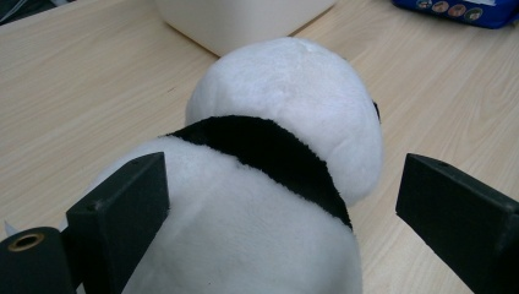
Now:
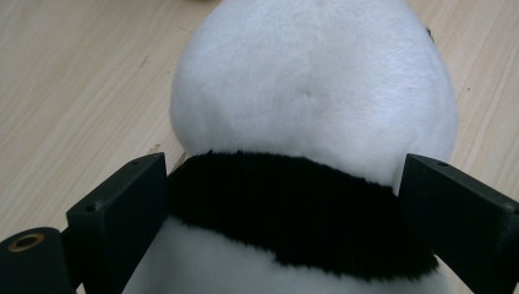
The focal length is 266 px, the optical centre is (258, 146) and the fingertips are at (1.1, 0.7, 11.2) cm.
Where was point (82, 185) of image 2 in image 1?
[83, 161]
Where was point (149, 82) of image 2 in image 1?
[170, 103]
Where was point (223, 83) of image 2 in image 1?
[234, 77]
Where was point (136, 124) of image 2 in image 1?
[148, 128]
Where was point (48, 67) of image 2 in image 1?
[96, 75]
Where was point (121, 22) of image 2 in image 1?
[165, 61]
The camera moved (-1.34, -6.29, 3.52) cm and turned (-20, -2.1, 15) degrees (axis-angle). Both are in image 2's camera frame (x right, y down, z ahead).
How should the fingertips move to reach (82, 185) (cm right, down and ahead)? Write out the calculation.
In image 1: (83, 161)
Lens distortion: small
With the camera's turn undone = (83, 161) rotated by (20, 2.1, -15) degrees = (92, 112)
Parallax in y = 112 − 185 = -73 px
Pixels from centre = 112 − 146 = -34 px
Depth = (focal length × move down − pixels from centre × move ahead) / parallax = (266 × (-6.29) − (-34) × 3.52) / (-73) = (-1673.14 − (-119.68)) / (-73) = -1553.46 / (-73) = 21.3 cm
Right of the camera = (x − centre x) × depth / focal length = (82 − 258) × 21.3 / 266 = -14.1 cm
Down from the camera = (y − centre y) × depth / focal length = (185 − 146) × 21.3 / 266 = 3.1 cm
Offset = (right, down, depth) − fingertips = (-14.1, 3.1, 21.3) − (1.1, 0.7, 11.2) = (-15.2, 2.4, 10.1) cm
Is that point where the fingertips would close? no
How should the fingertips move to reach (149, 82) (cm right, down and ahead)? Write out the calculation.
In image 1: (170, 103)
Lens distortion: small
With the camera's turn undone = (170, 103) rotated by (20, 2.1, -15) degrees = (150, 27)
Parallax in y = 27 − 82 = -55 px
Pixels from centre = 27 − 146 = -119 px
Depth = (focal length × move down − pixels from centre × move ahead) / parallax = (266 × (-6.29) − (-119) × 3.52) / (-55) = (-1673.14 − (-418.88)) / (-55) = -1254.26 / (-55) = 22.8 cm
Right of the camera = (x − centre x) × depth / focal length = (149 − 258) × 22.8 / 266 = -9.3 cm
Down from the camera = (y − centre y) × depth / focal length = (82 − 146) × 22.8 / 266 = -5.5 cm
Offset = (right, down, depth) − fingertips = (-9.3, -5.5, 22.8) − (1.1, 0.7, 11.2) = (-10.4, -6.2, 11.6) cm
Is that point where the fingertips would close? no
